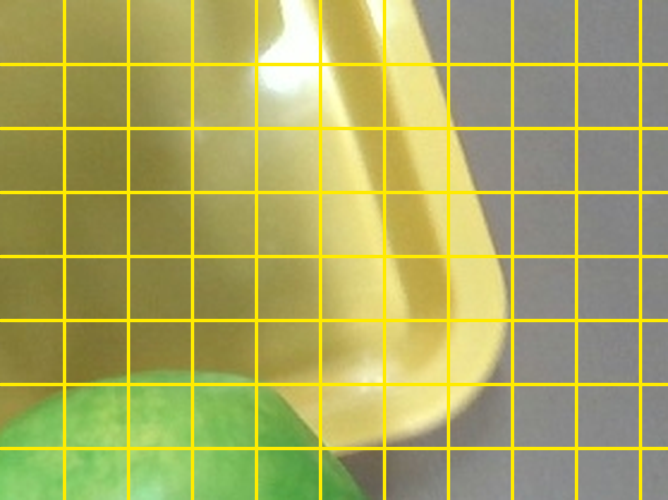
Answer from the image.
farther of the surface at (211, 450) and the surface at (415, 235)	The surface at (415, 235)
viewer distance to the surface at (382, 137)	29.2 cm
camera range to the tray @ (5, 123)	30.0 cm
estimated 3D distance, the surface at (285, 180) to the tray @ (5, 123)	9.6 cm
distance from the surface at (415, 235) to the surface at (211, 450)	17.0 cm
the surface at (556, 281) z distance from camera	29.2 cm
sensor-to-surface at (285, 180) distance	29.5 cm
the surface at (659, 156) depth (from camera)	30.0 cm
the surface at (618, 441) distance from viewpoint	28.1 cm
